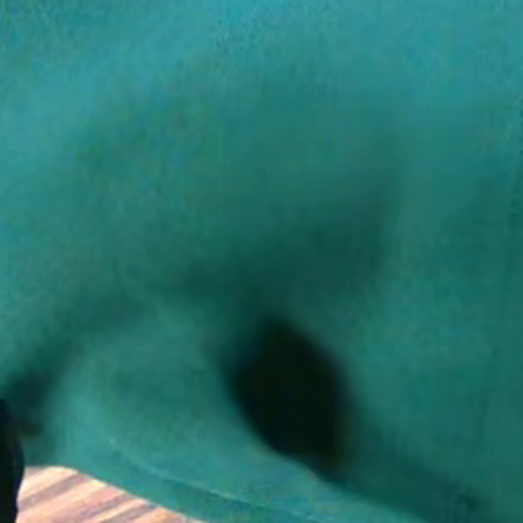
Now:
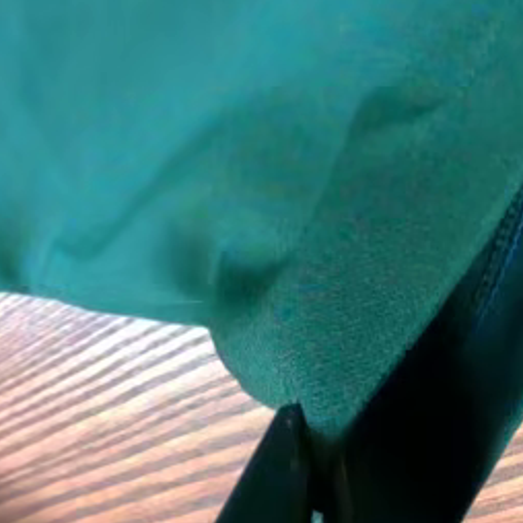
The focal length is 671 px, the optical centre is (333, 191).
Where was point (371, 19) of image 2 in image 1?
[126, 110]
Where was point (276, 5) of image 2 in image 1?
out of view
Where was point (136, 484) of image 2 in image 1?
out of view
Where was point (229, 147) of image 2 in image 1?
out of view
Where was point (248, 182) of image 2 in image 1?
out of view
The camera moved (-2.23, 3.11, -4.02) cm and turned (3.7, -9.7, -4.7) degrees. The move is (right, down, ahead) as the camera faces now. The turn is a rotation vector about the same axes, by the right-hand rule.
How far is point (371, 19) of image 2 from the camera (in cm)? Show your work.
Match in image 1: (126, 110)
Lens distortion: small
Corrected for the turn = (126, 110) rotated by (-3.7, 9.7, 4.7) degrees = (251, 144)
Parallax in y = 144 − 19 = 125 px
Pixels from centre = 144 − 191 = -47 px
Depth = (focal length × move down − pixels from centre × move ahead) ÷ parallax = (671 × 3.11 − (-47) × (-4.02)) ÷ 125 = (2086.81 − 188.94) ÷ 125 = 1897.87 ÷ 125 = 15.2 cm
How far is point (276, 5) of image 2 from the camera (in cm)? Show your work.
Match in image 1: out of view, so can't triangulate
Estimated depth ≈ 16.0 cm
